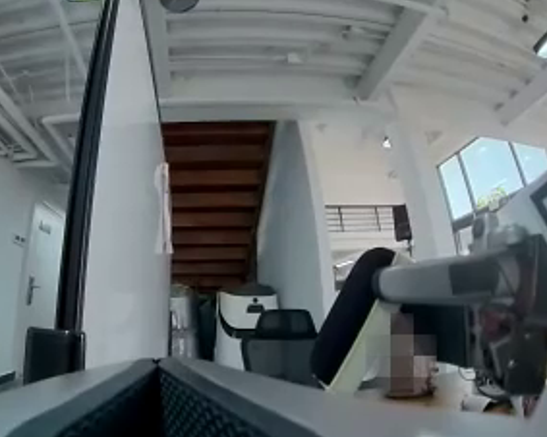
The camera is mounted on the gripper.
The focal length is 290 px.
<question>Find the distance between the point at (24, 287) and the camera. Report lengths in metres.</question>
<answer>2.22</answer>
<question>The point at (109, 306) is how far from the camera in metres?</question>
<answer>0.23</answer>
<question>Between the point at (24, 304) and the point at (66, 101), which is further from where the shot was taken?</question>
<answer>point at (24, 304)</answer>
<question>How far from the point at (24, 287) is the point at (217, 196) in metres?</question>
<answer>2.32</answer>
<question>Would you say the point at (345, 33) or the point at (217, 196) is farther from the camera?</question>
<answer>point at (217, 196)</answer>
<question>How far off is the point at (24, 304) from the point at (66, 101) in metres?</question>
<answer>2.19</answer>
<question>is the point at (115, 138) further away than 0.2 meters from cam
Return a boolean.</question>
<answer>True</answer>
